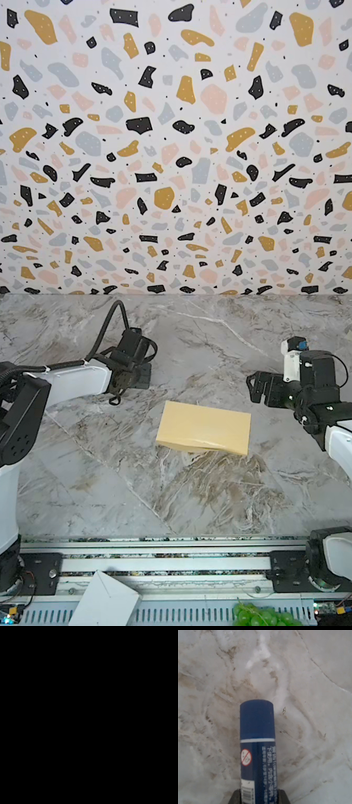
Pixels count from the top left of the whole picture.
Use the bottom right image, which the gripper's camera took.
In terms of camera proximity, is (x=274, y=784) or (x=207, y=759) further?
(x=207, y=759)

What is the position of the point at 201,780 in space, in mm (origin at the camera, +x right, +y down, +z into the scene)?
(-52, 49, 101)

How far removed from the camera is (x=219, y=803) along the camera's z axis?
0.10m

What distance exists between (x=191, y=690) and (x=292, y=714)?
0.304 ft

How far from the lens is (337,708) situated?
0.365 ft

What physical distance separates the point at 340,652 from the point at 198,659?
12.9 centimetres

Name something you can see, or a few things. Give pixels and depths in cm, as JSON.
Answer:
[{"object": "blue glue stick", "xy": [257, 741], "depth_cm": 8.0}]

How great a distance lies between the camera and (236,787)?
0.10 m

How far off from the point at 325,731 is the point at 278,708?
4.2 cm

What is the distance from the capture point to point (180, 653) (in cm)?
12.5

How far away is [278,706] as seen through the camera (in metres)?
0.11

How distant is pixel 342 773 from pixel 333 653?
97mm

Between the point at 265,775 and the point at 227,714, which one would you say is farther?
the point at 227,714

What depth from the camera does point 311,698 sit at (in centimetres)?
11.3

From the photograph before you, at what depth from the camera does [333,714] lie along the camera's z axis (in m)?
0.11

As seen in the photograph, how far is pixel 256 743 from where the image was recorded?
8.0cm

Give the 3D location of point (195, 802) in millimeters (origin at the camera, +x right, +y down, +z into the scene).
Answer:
(-55, 64, 98)
